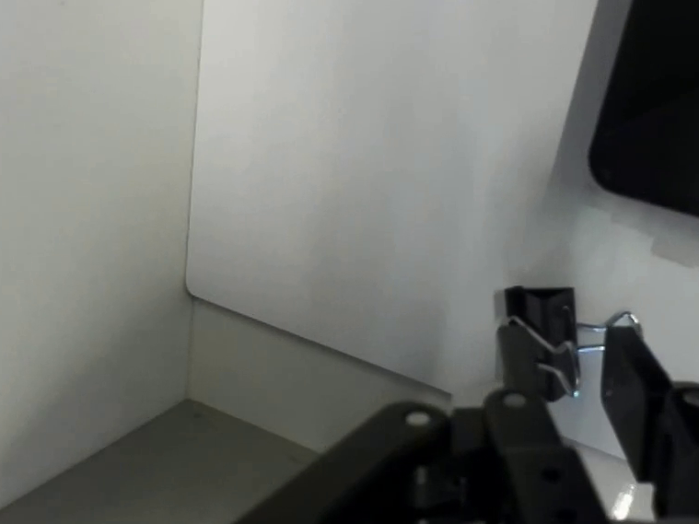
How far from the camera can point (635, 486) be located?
0.208 m

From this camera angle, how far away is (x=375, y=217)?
22.4cm

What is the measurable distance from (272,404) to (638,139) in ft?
0.611

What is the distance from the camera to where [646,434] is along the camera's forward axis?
0.422ft

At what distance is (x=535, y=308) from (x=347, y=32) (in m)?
0.102

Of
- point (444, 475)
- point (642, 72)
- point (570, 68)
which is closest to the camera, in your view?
point (444, 475)

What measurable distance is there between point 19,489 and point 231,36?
0.162 metres

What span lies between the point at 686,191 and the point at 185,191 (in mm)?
178

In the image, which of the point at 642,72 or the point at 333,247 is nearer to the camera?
the point at 642,72

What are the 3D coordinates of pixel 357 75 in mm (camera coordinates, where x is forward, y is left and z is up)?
(214, -3, 58)

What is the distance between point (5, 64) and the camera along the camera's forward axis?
0.186 metres

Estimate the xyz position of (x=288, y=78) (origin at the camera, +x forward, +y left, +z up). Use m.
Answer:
(0.226, 0.019, 0.059)

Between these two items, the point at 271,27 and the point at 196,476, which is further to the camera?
the point at 196,476

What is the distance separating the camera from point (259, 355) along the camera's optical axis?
271 millimetres

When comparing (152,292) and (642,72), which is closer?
(642,72)

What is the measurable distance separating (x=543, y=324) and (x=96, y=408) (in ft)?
0.524

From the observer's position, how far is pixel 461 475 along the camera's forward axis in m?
0.117

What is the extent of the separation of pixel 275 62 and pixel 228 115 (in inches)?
1.04

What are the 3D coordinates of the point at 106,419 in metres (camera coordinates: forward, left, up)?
(0.258, 0.087, -0.057)

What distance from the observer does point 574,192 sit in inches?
7.48

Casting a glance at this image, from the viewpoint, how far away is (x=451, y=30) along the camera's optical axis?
197mm

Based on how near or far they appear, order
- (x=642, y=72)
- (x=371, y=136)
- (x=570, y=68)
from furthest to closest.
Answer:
(x=371, y=136) > (x=570, y=68) > (x=642, y=72)

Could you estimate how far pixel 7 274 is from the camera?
205 mm
